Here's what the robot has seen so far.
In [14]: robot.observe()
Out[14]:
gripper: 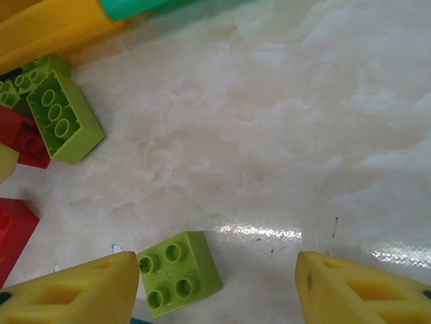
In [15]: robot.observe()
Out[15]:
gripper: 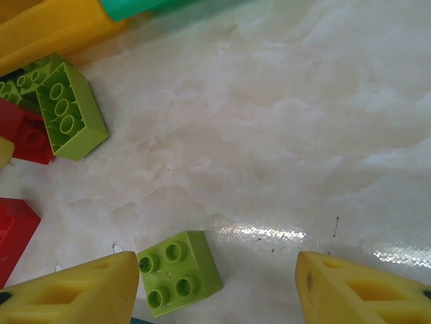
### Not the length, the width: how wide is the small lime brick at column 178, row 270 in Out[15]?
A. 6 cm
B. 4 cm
B.

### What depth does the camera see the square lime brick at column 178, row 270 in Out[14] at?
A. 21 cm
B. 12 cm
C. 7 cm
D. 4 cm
B.

